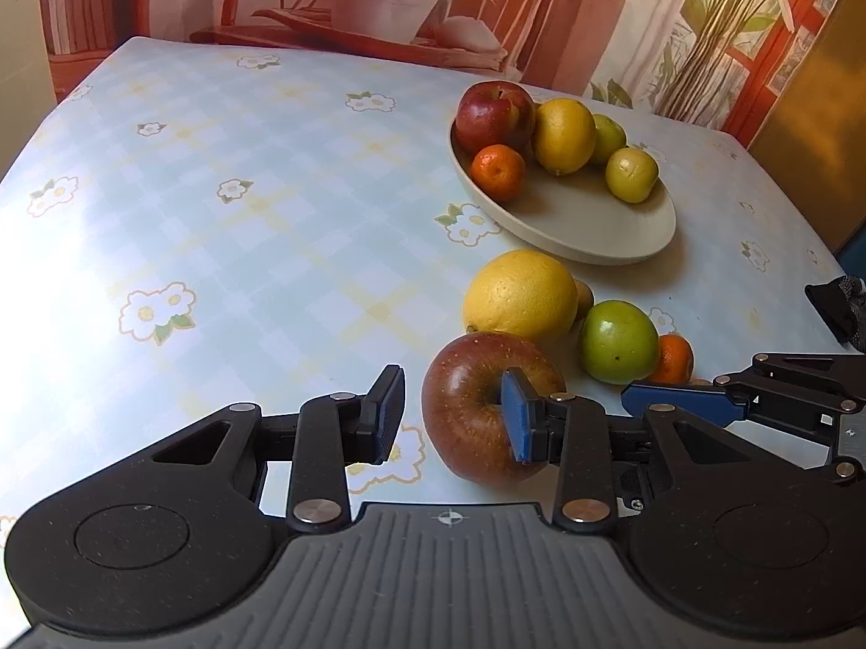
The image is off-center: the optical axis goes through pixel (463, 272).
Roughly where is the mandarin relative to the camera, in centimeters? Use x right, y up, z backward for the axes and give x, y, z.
[3.2, 6.6, -30.6]

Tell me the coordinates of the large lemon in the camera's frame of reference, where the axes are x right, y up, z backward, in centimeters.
[3.2, -1.3, -21.3]

